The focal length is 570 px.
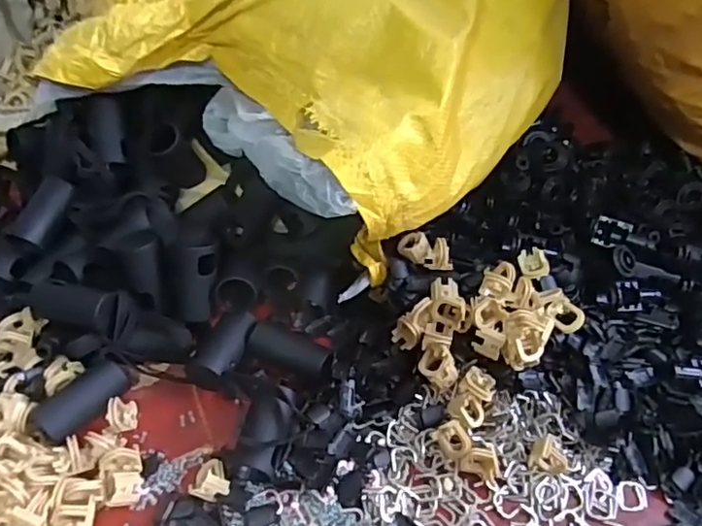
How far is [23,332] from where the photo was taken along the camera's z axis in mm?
449

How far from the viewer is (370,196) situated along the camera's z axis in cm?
38.8

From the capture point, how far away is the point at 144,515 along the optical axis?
0.381 meters

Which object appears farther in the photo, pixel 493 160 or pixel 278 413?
pixel 493 160

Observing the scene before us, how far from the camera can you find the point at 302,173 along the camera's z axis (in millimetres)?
386

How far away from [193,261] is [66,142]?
0.159 metres

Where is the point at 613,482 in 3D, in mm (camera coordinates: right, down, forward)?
(186, 156, 393)

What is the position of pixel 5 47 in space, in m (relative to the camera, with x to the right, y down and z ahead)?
(-0.342, -0.215, 0.579)

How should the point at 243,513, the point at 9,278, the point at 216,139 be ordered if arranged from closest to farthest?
the point at 243,513, the point at 9,278, the point at 216,139

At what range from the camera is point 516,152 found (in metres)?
0.483

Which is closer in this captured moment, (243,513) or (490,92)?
(243,513)

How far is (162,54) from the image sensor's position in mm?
461

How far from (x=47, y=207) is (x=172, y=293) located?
13.7 centimetres

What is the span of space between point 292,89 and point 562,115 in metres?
0.336

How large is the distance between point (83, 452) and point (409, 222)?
0.280 metres

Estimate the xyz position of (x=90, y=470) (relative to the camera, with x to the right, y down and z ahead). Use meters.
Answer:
(-0.177, 0.142, 0.395)

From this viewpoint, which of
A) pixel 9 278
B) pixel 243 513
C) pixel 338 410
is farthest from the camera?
pixel 9 278

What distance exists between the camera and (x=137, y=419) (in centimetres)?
42.0

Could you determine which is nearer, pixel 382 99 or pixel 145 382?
pixel 382 99

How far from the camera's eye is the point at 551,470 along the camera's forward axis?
0.394 metres

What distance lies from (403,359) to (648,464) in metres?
0.190

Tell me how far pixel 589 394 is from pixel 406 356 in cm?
13.6

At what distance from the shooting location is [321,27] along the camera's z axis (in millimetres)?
409
